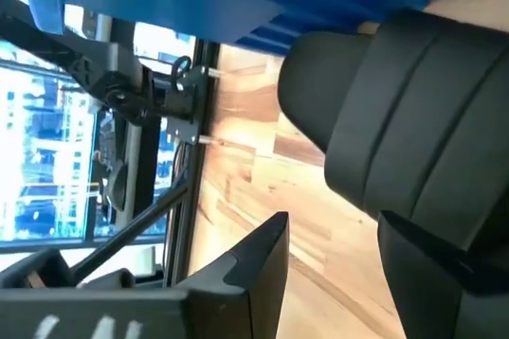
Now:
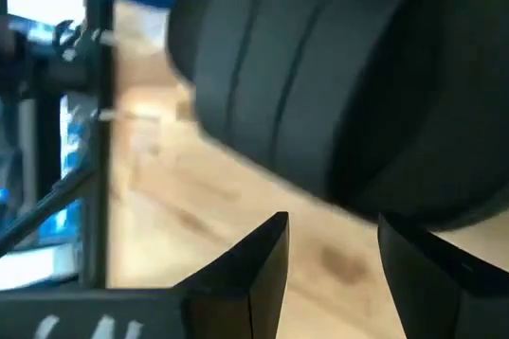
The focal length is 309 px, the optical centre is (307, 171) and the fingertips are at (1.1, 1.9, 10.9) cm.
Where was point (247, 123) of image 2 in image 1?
[386, 185]
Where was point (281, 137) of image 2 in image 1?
[422, 201]
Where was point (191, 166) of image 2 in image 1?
[285, 197]
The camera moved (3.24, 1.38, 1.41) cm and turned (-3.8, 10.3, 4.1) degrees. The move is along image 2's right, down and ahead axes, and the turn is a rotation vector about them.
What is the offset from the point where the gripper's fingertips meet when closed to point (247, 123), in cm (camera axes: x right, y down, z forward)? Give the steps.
Same point in image 1: (386, 185)
Lens distortion: small
Corrected for the turn = (386, 185) rotated by (3.8, -10.3, -4.1) degrees = (329, 161)
Disparity in x = 329 - 247 = 82 px
Pixels from centre = 329 - 307 = 22 px
Depth = (focal length · move right - pixels from centre · move ahead) / disparity = (309 · 3.24 - 22 · 1.41) / 82 = (1001.16 - 31.02) / 82 = 970.14 / 82 = 11.8 cm
Right of the camera = (x - centre x) · depth / focal length = (247 - 307) · 11.8 / 309 = -2.3 cm
Down from the camera = (y - centre y) · depth / focal length = (123 - 171) · 11.8 / 309 = -1.8 cm
From the fingertips = (right, down, depth) - fingertips = (-2.3, -1.8, 11.8) - (1.1, 1.9, 10.9) = (-3.4, -3.7, 0.9) cm
Is that point where the fingertips would close? no
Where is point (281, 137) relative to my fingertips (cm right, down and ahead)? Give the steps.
Same point in image 1: (422, 201)
Lens distortion: small
Corrected for the turn = (422, 201) rotated by (3.8, -10.3, -4.1) degrees = (363, 173)
Disparity in x = 363 - 281 = 82 px
Pixels from centre = 363 - 307 = 56 px
Depth = (focal length · move right - pixels from centre · move ahead) / disparity = (309 · 3.24 - 56 · 1.41) / 82 = (1001.16 - 78.96) / 82 = 922.2 / 82 = 11.2 cm
Right of the camera = (x - centre x) · depth / focal length = (281 - 307) · 11.2 / 309 = -0.9 cm
Down from the camera = (y - centre y) · depth / focal length = (137 - 171) · 11.2 / 309 = -1.2 cm
From the fingertips = (right, down, depth) - fingertips = (-0.9, -1.2, 11.2) - (1.1, 1.9, 10.9) = (-2.0, -3.1, 0.3) cm
Is that point where the fingertips would close? no
